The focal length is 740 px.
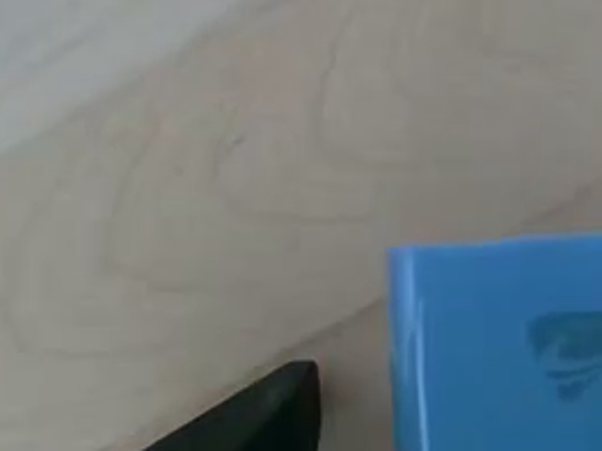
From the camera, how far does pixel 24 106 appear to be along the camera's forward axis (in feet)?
0.398

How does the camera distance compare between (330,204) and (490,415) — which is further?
(330,204)

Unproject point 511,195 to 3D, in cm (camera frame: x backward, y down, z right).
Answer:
(-10.3, -0.4, 3.0)

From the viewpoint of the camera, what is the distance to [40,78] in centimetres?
12.1

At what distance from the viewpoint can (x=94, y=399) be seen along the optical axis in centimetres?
11.8

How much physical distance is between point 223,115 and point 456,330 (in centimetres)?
5.1

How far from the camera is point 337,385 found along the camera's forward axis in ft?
0.359

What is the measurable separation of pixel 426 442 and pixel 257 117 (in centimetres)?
5.5

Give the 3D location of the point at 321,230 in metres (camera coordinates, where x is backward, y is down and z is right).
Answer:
(-0.110, 0.001, 0.003)

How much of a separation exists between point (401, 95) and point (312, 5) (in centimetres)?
1.8

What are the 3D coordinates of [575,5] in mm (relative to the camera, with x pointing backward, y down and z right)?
(-101, -31, 39)

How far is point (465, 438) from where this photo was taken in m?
0.080

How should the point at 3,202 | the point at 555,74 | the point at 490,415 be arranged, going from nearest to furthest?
the point at 490,415, the point at 555,74, the point at 3,202

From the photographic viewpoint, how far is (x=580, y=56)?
101 mm

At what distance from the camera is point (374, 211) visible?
0.355ft

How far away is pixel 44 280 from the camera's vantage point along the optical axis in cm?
12.0

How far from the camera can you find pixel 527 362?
0.259 ft

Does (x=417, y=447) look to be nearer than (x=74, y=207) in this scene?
Yes

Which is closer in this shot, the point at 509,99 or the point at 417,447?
the point at 417,447

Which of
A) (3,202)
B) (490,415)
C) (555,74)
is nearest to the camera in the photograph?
(490,415)

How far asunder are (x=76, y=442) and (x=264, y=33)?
0.221 feet
